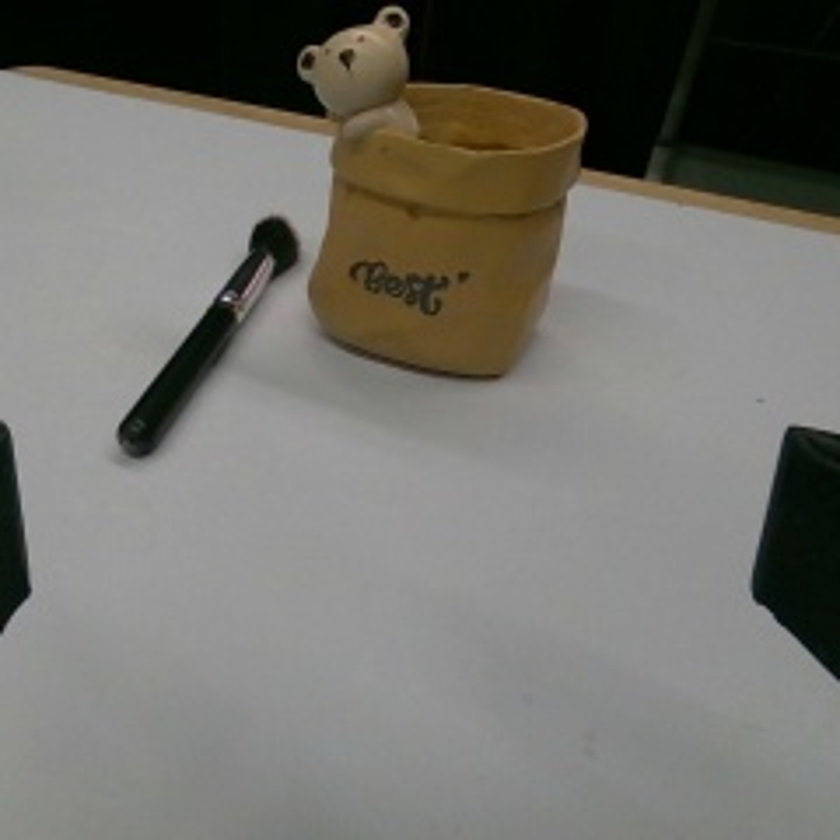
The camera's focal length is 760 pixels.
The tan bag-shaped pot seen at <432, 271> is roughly 7.4 cm across.
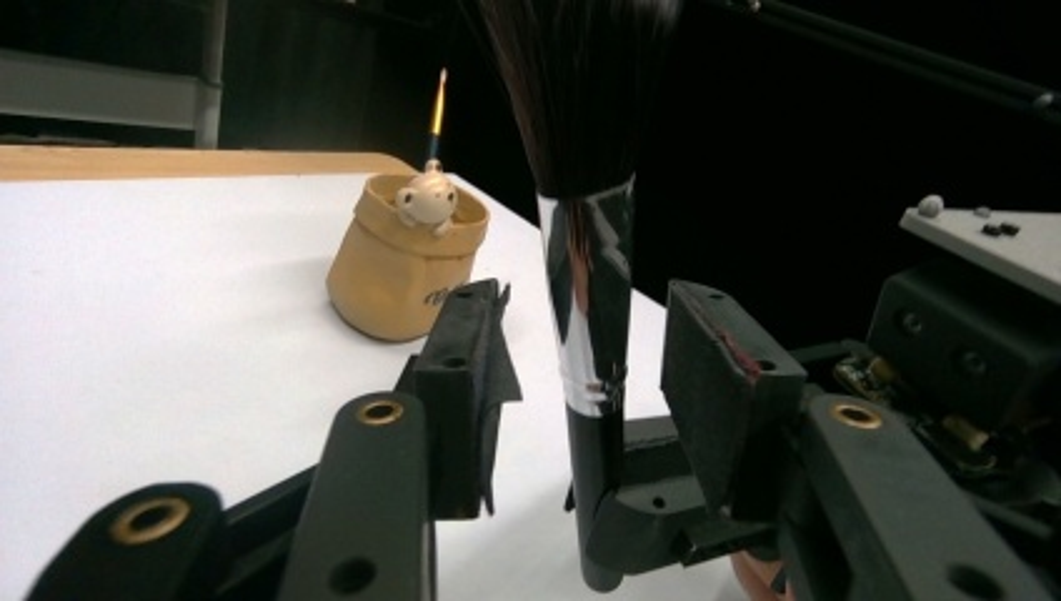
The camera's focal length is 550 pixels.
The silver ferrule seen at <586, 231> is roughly 1.3 cm across.
